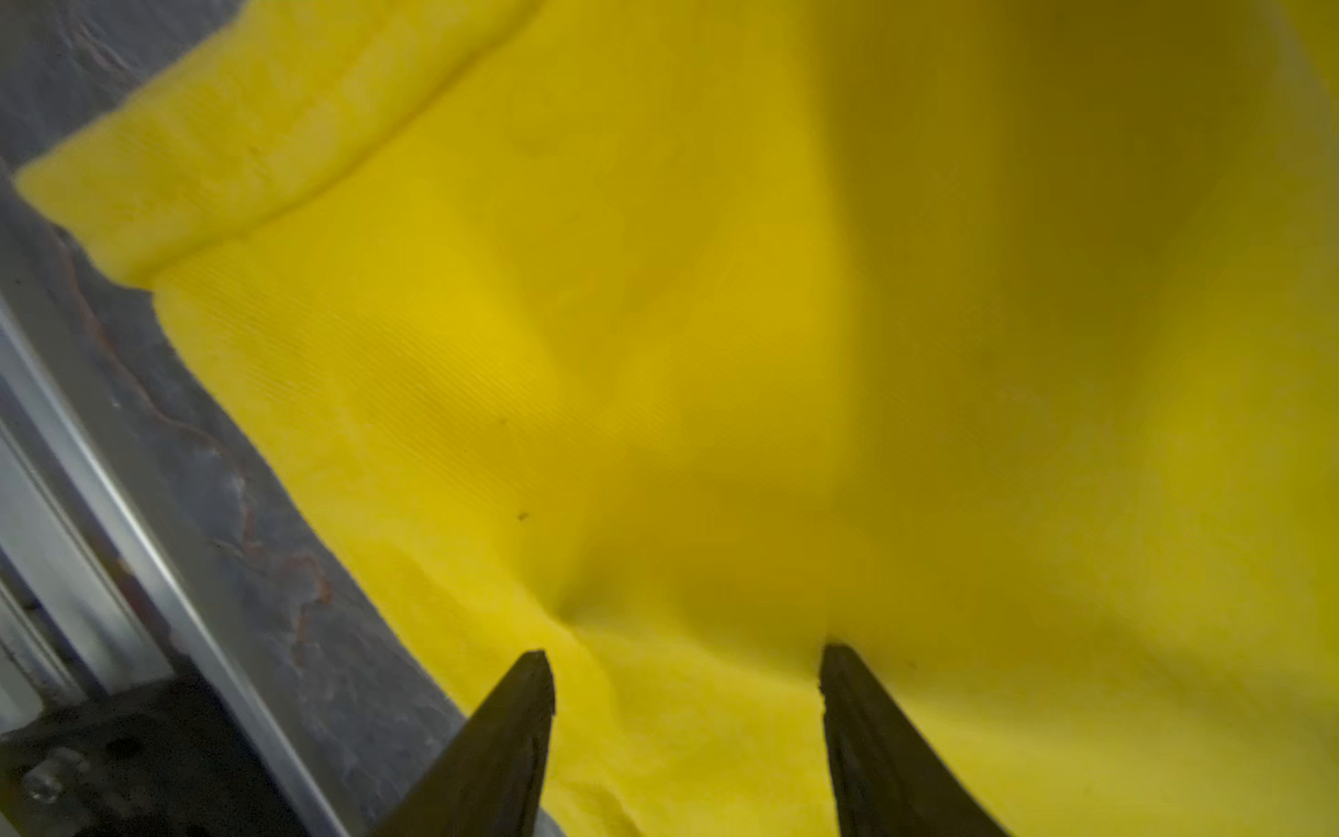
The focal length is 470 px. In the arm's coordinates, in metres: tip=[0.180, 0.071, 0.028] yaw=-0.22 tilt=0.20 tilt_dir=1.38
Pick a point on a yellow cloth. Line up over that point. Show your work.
Yellow cloth: at (630, 222)
Where the gripper would land: (672, 640)
Gap right in the image ≈ -0.008 m
Gap up in the image ≈ 0.083 m
Image right, in the arm's axes = (cos(yaw), sin(yaw)) = (cos(-0.22), sin(-0.22)) = (0.976, -0.218)
Image up, in the arm's axes = (-sin(yaw), cos(yaw)) = (0.218, 0.976)
Move = gap right × image right + gap up × image up = -0.008 × (0.976, -0.218) + 0.083 × (0.218, 0.976) = (0.010, 0.083) m
New position = tip + move = (0.180, 0.071) + (0.010, 0.083) = (0.190, 0.154) m
Distance to move = √(0.010² + 0.083²) = 0.084 m
Lined up before the move (within 0.02 m)? 0.084 ≥ 0.02, so no
